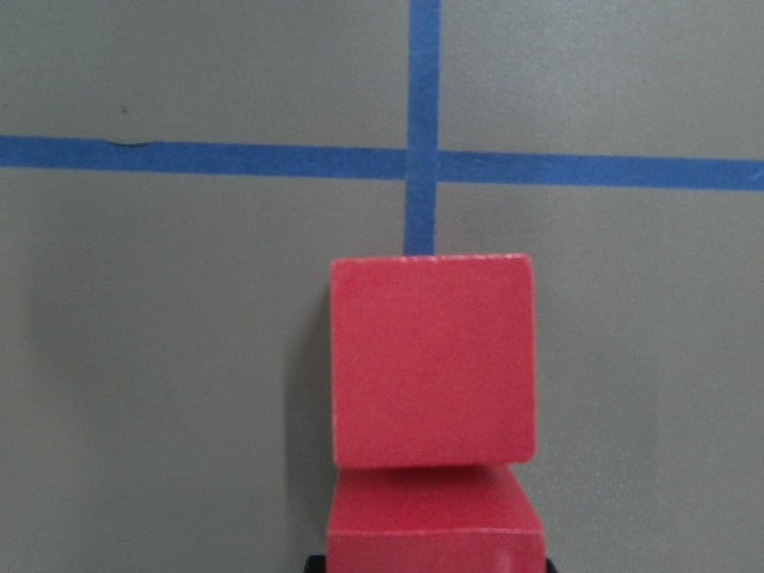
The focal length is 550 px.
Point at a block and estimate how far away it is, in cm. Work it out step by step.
Location: (433, 331)
Edge pixels: (430, 257), (435, 465)
Span in the image = √((435 − 430)² + (465 − 257)²) = 208 px
True span ≈ 5.0 cm
Depth = focal length × true span ÷ span in the image = 550 × 5.0 ÷ 208 = 13.2 cm
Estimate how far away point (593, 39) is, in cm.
17.7
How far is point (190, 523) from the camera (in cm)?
18.4
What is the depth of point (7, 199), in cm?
18.1
